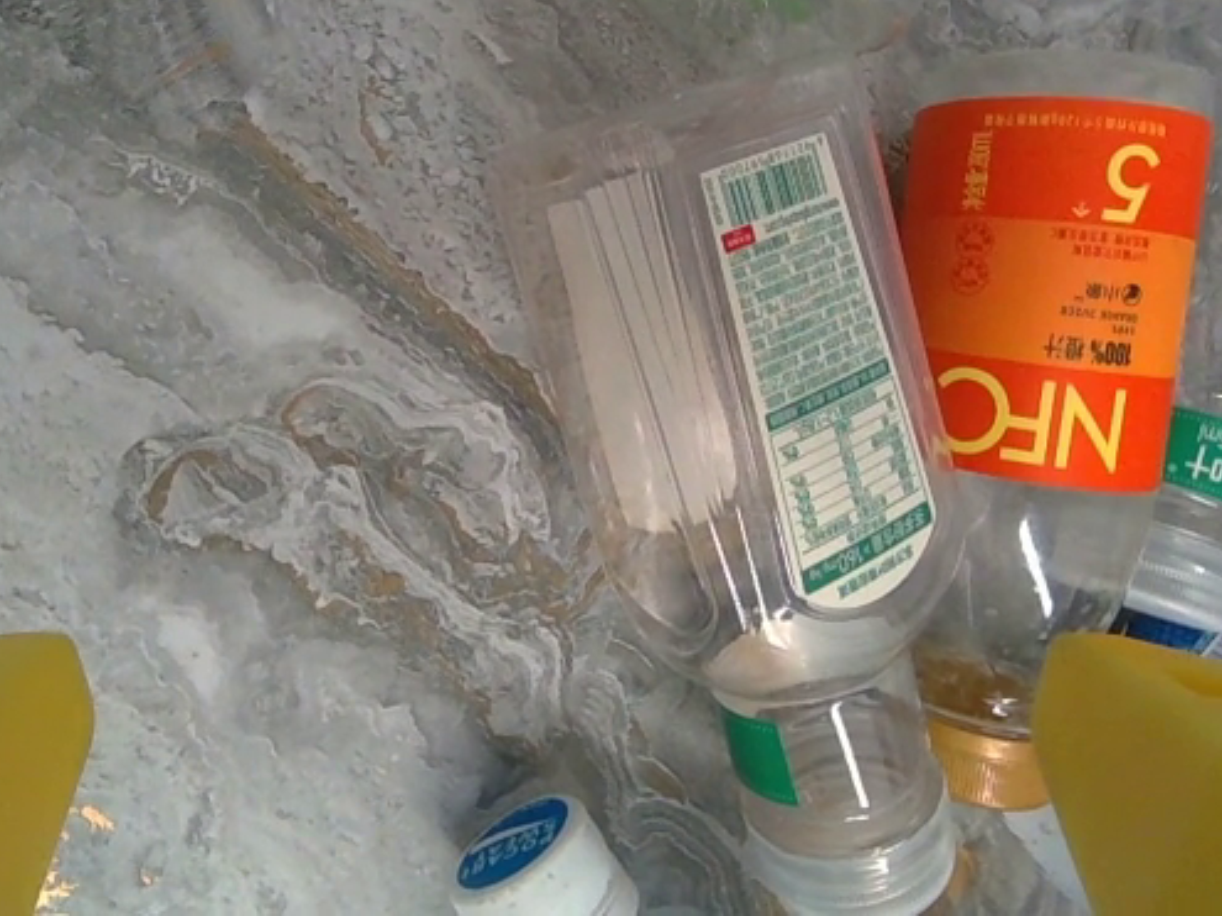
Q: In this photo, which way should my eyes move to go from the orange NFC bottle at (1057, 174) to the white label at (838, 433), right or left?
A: left
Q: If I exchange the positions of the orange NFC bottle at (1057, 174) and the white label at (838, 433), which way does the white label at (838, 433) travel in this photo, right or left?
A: right
